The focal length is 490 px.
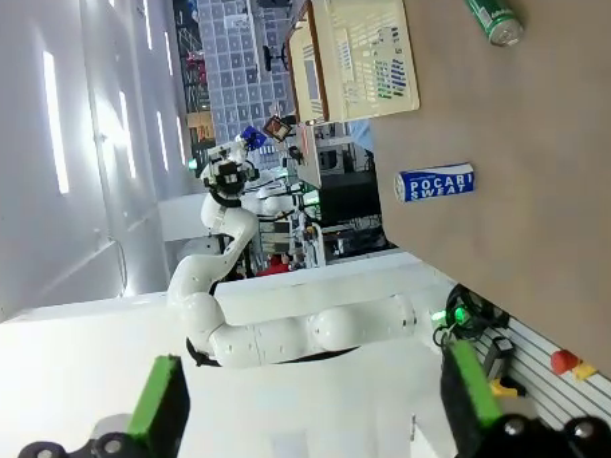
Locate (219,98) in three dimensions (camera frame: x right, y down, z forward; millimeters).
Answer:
(-1114, -1689, 6053)

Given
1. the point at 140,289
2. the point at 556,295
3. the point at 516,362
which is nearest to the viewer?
the point at 556,295

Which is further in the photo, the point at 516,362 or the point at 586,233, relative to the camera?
the point at 516,362

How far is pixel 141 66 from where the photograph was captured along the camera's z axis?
5712mm

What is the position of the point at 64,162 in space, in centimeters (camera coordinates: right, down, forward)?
(-176.4, -47.6, 323.9)

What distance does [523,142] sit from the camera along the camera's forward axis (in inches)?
23.62

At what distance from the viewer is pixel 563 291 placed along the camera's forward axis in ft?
1.81

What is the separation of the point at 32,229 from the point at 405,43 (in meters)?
2.53

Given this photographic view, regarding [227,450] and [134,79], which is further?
[134,79]

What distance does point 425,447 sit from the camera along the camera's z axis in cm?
129.9

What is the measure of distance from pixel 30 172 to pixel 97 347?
4.439ft

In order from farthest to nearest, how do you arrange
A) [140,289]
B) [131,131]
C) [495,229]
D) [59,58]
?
1. [131,131]
2. [140,289]
3. [59,58]
4. [495,229]

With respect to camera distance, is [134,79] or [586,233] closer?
[586,233]

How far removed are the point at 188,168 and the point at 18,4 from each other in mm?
3781

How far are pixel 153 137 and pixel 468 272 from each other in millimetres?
5685

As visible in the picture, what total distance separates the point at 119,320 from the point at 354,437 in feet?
4.17

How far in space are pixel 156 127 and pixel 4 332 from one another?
4342 millimetres

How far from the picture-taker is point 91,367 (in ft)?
6.70

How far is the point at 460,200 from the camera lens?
2.731 feet

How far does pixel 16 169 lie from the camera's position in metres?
2.51

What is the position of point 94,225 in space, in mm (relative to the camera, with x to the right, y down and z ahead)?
(-1692, -16, 3646)

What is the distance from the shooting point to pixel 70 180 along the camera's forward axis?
10.851ft

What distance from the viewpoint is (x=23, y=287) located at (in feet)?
7.77
